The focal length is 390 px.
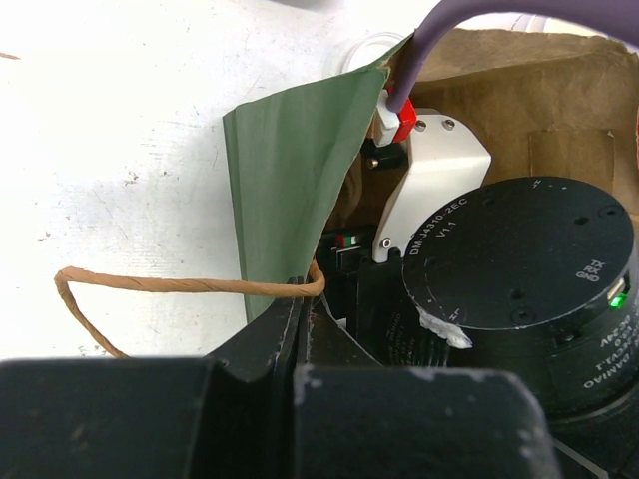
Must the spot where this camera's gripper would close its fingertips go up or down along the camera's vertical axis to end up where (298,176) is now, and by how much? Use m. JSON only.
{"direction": "up", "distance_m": 0.045}

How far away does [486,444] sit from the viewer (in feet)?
0.096

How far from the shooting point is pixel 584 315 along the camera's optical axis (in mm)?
93

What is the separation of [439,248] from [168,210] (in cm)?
27.6

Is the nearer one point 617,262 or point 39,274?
point 617,262

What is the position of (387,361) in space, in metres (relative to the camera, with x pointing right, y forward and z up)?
(0.035, 0.196, -0.059)

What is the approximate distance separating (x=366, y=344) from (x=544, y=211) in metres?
0.118

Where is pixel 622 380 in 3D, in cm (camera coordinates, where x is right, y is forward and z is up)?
(8.7, 11.0, -3.9)

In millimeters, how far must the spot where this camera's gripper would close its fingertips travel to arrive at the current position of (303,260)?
12

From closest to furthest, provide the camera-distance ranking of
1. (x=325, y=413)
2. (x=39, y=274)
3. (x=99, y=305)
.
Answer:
1. (x=325, y=413)
2. (x=39, y=274)
3. (x=99, y=305)

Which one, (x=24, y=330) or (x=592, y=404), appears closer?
(x=592, y=404)

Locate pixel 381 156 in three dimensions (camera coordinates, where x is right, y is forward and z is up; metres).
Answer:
(0.029, 0.178, 0.040)

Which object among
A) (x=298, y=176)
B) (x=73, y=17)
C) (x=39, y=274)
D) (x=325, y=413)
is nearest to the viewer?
(x=325, y=413)

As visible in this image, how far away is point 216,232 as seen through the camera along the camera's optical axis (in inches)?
14.33

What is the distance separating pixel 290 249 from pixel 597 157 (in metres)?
0.137

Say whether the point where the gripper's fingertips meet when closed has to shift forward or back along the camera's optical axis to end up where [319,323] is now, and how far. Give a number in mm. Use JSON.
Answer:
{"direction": "back", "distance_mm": 50}

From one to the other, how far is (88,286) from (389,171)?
27.2 centimetres

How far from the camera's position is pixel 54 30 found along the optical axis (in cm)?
28.1

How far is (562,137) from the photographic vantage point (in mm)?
175

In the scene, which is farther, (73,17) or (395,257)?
(73,17)

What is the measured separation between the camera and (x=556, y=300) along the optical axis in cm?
9.5

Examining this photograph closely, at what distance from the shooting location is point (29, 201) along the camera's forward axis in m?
0.294

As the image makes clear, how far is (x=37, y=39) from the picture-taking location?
278mm

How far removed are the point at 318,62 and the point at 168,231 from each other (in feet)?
0.696

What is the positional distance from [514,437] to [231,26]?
1.236 feet

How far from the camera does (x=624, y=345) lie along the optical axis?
10.3cm

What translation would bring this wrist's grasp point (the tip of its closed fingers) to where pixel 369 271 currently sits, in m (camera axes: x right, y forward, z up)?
(0.031, 0.043, 0.003)
